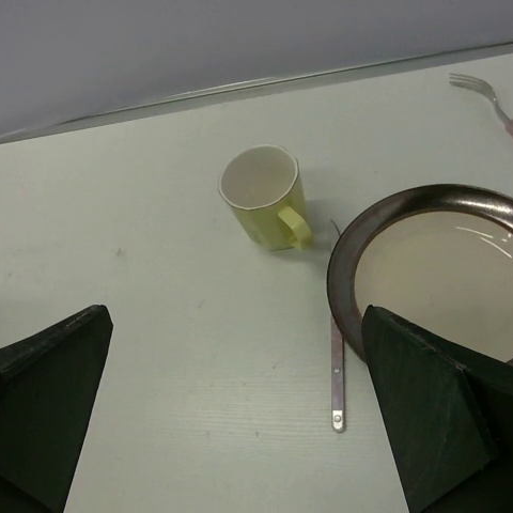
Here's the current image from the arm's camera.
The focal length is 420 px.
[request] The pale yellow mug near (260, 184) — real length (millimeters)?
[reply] It's 116 millimeters long.
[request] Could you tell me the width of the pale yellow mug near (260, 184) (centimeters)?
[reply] It measures about 7.2 centimeters.
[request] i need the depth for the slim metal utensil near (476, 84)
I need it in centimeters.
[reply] Depth: 52.1 centimeters.
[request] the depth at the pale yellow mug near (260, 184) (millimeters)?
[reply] Somewhere near 433 millimeters.
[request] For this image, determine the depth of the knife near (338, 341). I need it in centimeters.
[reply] Maybe 42.9 centimeters.
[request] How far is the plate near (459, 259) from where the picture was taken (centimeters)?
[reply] Estimated at 43.0 centimeters.
